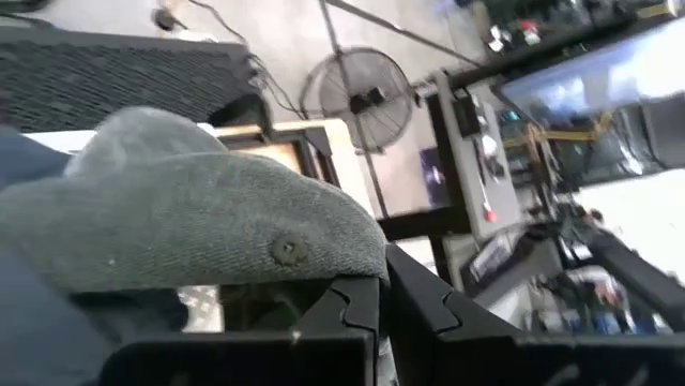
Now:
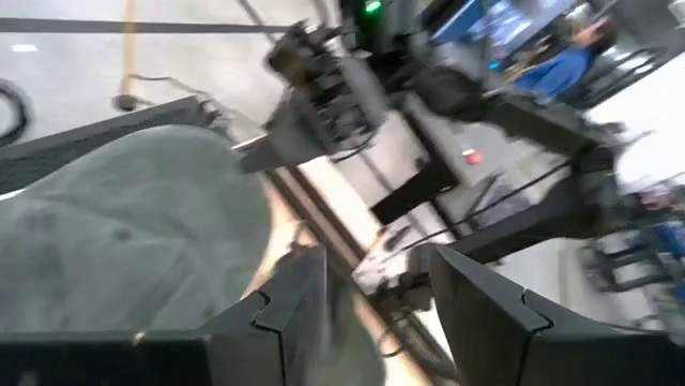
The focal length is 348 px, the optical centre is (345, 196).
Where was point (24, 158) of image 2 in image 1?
[50, 47]
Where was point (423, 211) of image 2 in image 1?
[422, 245]
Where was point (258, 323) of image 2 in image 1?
on the gripper
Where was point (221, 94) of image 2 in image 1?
[256, 44]
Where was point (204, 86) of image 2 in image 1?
[244, 30]
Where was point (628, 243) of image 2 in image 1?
[567, 323]
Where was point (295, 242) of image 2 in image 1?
hidden
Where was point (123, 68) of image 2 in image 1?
out of view
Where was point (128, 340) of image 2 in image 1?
on the gripper
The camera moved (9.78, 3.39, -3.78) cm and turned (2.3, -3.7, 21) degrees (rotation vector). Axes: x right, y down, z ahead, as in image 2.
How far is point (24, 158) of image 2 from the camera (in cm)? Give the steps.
In image 1: (50, 47)
Lens distortion: small
Without the rotation = (50, 47) rotated by (-2.3, 3.7, -21) degrees = (60, 174)
Parallax in x = 60 - 24 = 36 px
Pixels from centre = 60 - 345 = -285 px
Depth = (focal length * move right - pixels from centre * move ahead) / parallax = (348 * 9.78 - (-285) * (-3.78)) / 36 = (3403.44 - 1077.3) / 36 = 2326.14 / 36 = 64.6 cm
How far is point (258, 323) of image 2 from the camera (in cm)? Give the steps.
In image 1: it moves with the camera, so can't triangulate
Depth ~ 6.0 cm
